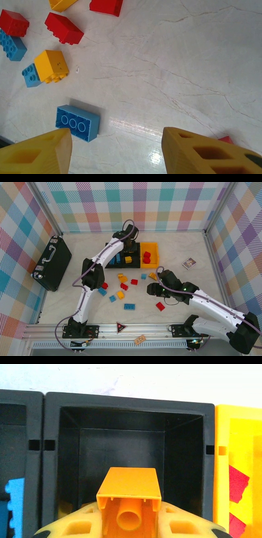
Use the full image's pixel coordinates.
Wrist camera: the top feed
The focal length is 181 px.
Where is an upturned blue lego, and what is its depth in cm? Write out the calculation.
Pixel: (78, 122)
Endpoints: (72, 135), (81, 109)
Apparent size = √((81 - 72)² + (135 - 109)²) = 28 px
Real size ≈ 3.7 cm
Distance from the camera = focal length · real size / apparent size = 181 · 3.7 / 28 = 23.9 cm
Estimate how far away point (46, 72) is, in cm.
26.1
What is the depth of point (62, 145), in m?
0.08
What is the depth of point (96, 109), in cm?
25.6
